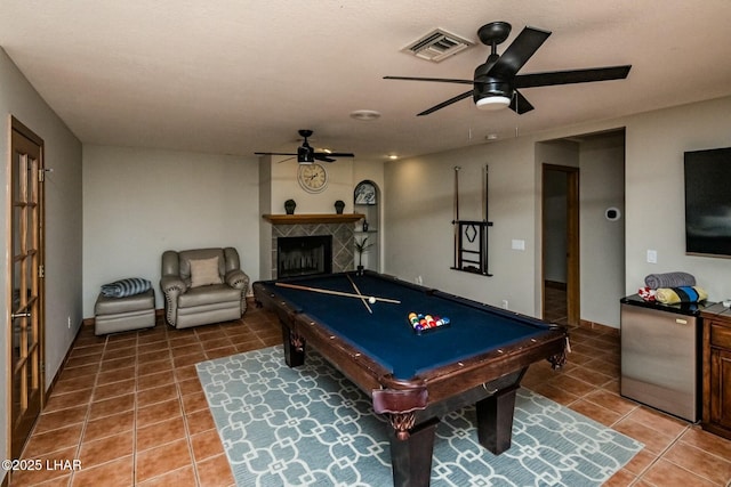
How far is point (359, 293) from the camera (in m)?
3.560
